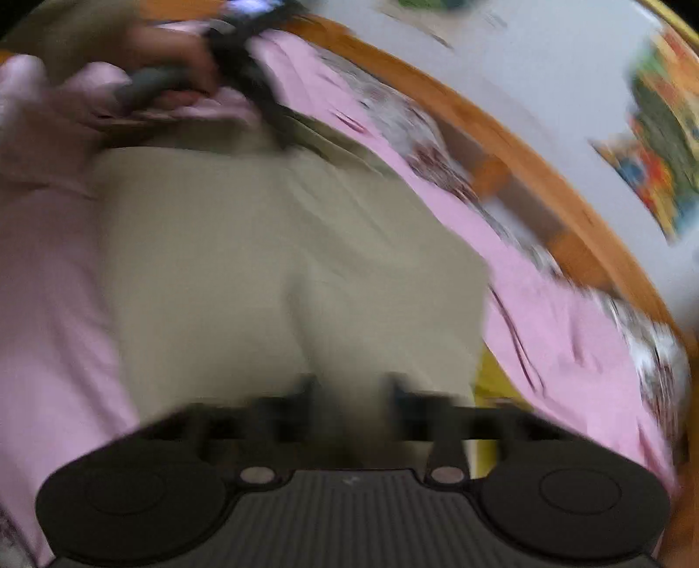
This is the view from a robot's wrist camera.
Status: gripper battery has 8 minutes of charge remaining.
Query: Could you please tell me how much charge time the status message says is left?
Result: 8 minutes
Query: Which is closer: the rail seen at column 502, row 127, point column 526, row 263?
Result: Closer: point column 526, row 263
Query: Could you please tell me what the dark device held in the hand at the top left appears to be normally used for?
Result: It appears to be a hand-held gripper, which is normally used for grasping and picking things up.
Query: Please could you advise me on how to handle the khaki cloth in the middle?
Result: Grip it gently by an edge and lift it slowly so that it doesn't snag or crease.
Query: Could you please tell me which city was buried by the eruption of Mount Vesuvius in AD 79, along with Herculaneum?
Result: Pompeii
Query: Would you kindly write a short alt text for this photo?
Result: A blurry view over a black gripper of khaki fabric lying on pink cloth, with a wooden rail and a colourful picture on the wall behind.
